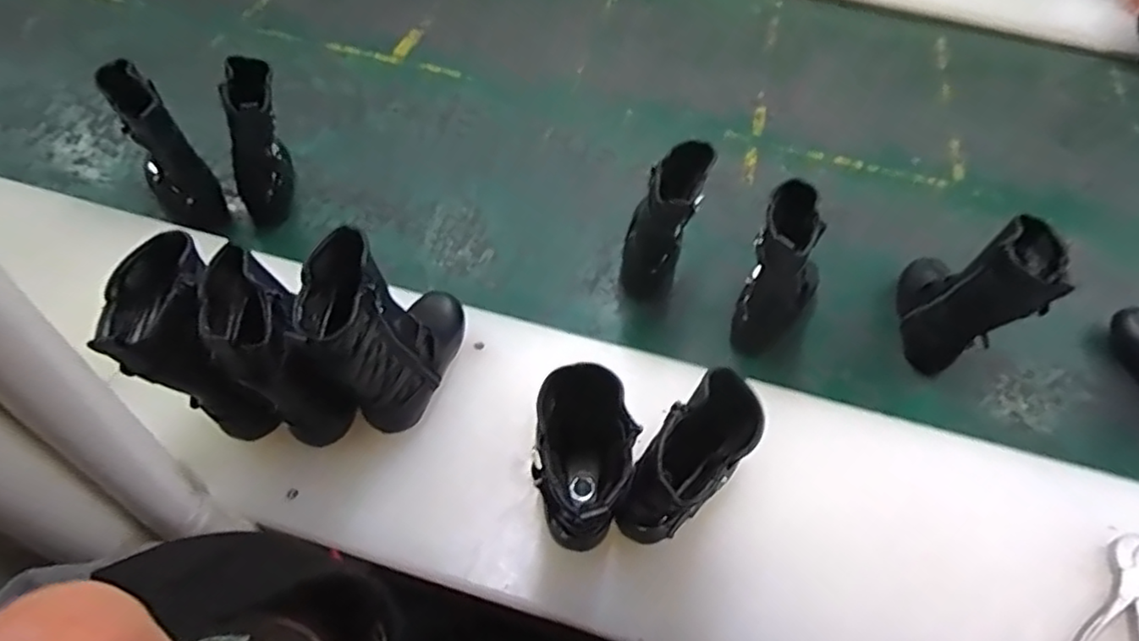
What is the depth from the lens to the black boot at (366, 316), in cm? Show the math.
Edge pixels: (301, 269), (446, 372)
True size across the line of sight ≈ 13.4 cm
Size in pixels = √((446 - 301)² + (372 - 269)²) = 178 px
Focal length ≈ 640 px
Depth = focal length × true size / size in pixels = 640 × 13.4 / 178 = 48.2 cm
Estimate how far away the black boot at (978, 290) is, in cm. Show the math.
Edge pixels: (900, 334), (1064, 243)
True size across the line of sight ≈ 18.2 cm
Size in pixels = √((1064 - 900)² + (334 - 243)²) = 188 px
Depth = focal length × true size / size in pixels = 640 × 18.2 / 188 = 62.0 cm
